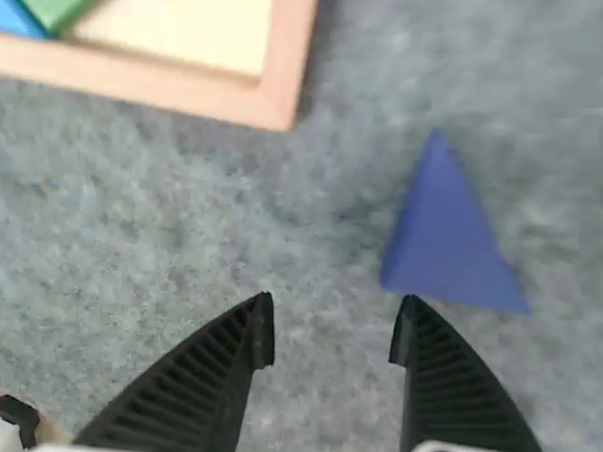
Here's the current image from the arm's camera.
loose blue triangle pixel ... (445, 230)
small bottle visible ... no
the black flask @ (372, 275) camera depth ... not found
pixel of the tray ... (278, 89)
